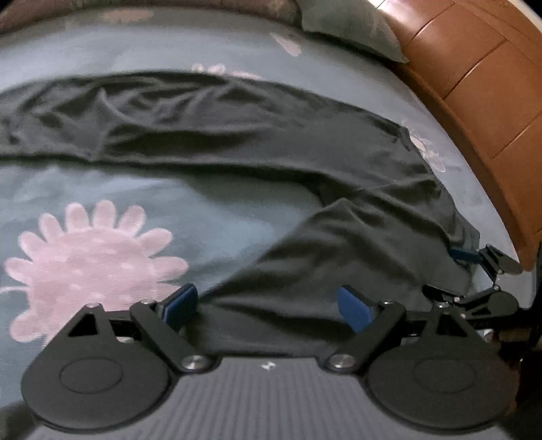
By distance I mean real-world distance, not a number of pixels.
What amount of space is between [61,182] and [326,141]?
0.960 feet

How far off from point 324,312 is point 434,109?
82.4cm

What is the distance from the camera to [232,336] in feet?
0.479

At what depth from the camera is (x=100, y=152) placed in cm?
18.4

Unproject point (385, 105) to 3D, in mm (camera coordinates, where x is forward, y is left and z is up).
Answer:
(479, -266, 280)

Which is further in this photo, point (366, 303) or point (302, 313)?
point (302, 313)

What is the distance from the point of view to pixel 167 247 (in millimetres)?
172

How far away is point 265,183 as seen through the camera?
23.0 cm

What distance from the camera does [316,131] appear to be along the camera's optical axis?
0.302 m

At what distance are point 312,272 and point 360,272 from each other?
0.171 ft

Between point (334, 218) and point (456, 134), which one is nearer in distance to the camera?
point (334, 218)

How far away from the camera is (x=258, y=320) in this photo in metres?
0.162

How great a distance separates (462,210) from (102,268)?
54.7 cm

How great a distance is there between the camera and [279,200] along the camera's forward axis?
227mm

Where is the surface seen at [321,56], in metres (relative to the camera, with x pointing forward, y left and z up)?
(0.495, -0.128, 0.414)

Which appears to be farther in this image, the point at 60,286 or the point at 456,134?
the point at 456,134

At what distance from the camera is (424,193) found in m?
0.330
